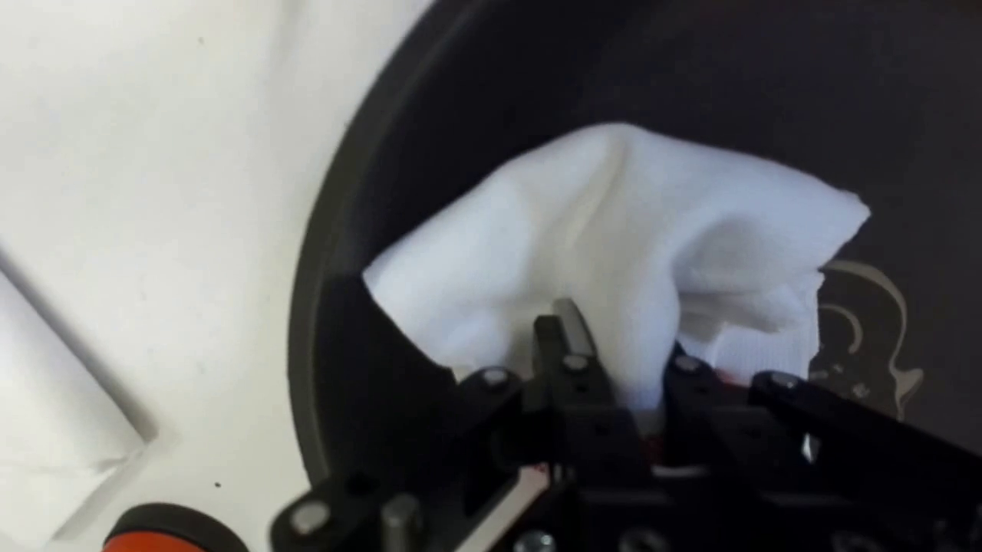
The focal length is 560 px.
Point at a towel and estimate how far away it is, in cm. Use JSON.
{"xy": [598, 207], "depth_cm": 14.3}
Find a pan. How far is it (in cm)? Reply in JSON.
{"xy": [691, 69], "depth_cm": 15.6}
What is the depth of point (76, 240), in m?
0.205
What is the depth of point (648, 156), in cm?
13.8
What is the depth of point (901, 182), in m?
0.165
